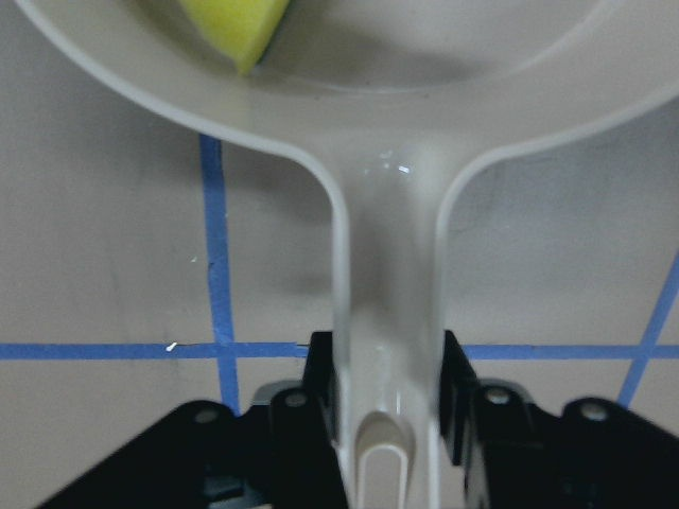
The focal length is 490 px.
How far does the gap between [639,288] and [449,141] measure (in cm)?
17.0

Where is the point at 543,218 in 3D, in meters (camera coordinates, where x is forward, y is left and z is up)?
(0.237, -0.096, 0.017)

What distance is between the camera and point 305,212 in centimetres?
22.7

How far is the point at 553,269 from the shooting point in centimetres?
24.8

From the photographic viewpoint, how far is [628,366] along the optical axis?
0.894 ft

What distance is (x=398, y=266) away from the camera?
0.511 ft

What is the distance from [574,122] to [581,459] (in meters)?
0.09

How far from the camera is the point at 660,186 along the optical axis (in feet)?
0.77

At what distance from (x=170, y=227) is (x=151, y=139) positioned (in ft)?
0.13

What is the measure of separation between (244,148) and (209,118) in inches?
3.24

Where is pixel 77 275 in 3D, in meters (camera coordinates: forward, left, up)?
(0.231, 0.125, -0.010)

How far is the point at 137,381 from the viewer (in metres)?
0.25

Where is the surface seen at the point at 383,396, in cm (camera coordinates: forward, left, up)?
(15.4, -1.2, -4.5)

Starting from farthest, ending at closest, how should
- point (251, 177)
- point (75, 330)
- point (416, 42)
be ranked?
point (75, 330)
point (251, 177)
point (416, 42)

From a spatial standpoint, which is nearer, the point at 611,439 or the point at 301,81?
the point at 611,439

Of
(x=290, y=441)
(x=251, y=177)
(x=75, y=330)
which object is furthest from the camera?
(x=75, y=330)

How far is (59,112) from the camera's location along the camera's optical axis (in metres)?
0.20

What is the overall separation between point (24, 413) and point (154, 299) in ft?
0.32

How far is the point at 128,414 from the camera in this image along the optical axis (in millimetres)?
262

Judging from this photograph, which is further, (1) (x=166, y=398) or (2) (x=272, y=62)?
(1) (x=166, y=398)

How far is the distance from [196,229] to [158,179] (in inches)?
1.08

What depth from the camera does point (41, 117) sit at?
204 millimetres

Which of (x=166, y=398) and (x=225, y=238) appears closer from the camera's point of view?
(x=225, y=238)
